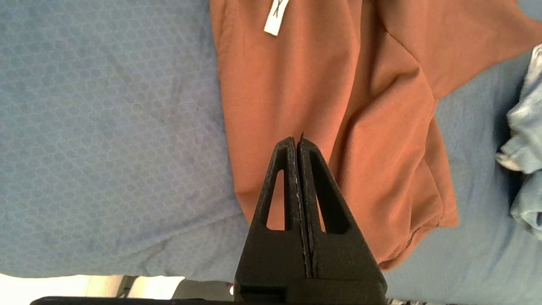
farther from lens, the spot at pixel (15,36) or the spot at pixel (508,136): The spot at pixel (508,136)
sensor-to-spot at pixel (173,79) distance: 21.8 centimetres
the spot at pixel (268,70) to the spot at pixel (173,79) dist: 7.8 centimetres
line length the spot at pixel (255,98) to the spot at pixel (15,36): 16.6 centimetres
